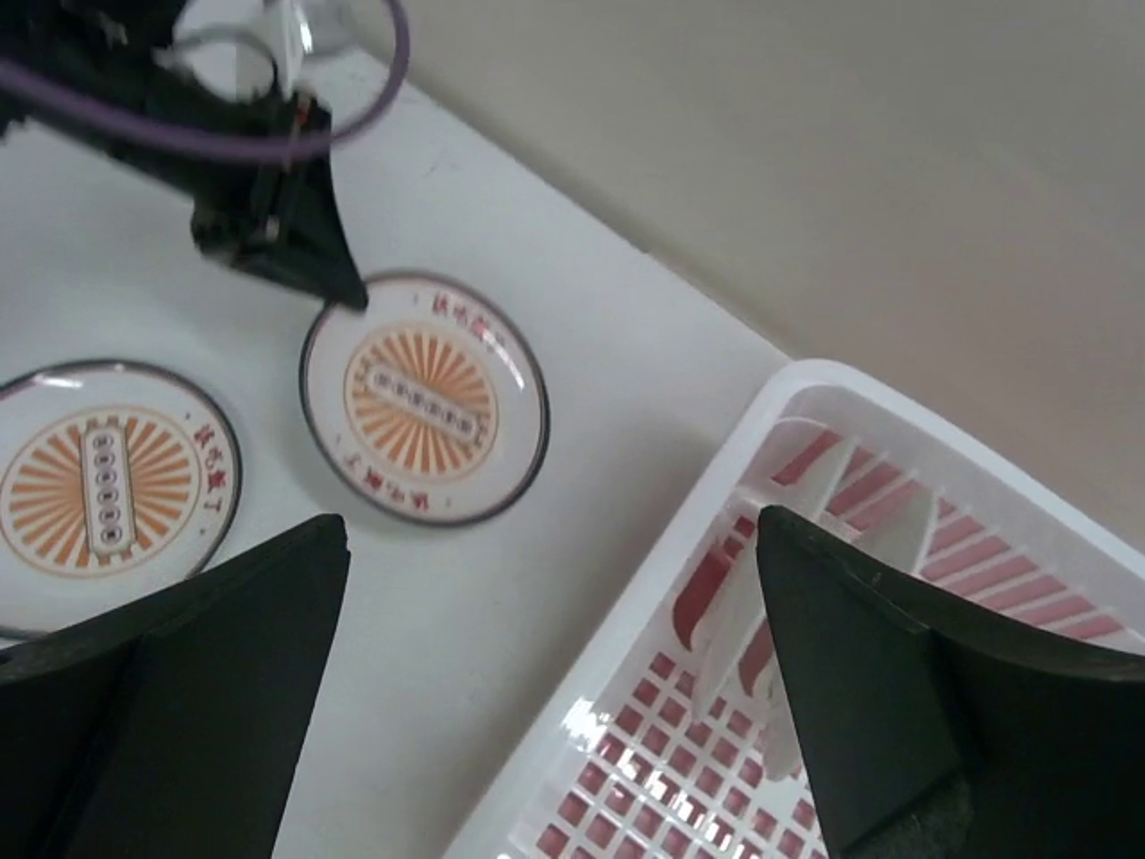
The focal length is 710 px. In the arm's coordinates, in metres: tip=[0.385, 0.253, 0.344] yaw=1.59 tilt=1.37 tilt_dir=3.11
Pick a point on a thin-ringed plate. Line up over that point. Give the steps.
Thin-ringed plate: pixel (423, 385)
Where the gripper would land: (444, 713)
Error right in the picture ≈ -0.033 m
Error up in the picture ≈ 0.205 m
Picture right, in the arm's axes = (cos(yaw), sin(yaw)) = (cos(1.59), sin(1.59)) = (-0.019, 1.000)
Picture up, in the arm's axes = (-sin(yaw), cos(yaw)) = (-1.000, -0.019)
Move = error right × picture right + error up × picture up = -0.033 × (-0.019, 1.000) + 0.205 × (-1.000, -0.019) = (-0.204, -0.037) m
Target = tip + move = (0.385, 0.253) + (-0.204, -0.037) = (0.181, 0.216) m
Length of the move = √((-0.204)² + (-0.037)²) = 0.207 m
Already lined up (within 0.02 m)? 0.207 ≥ 0.02, so no
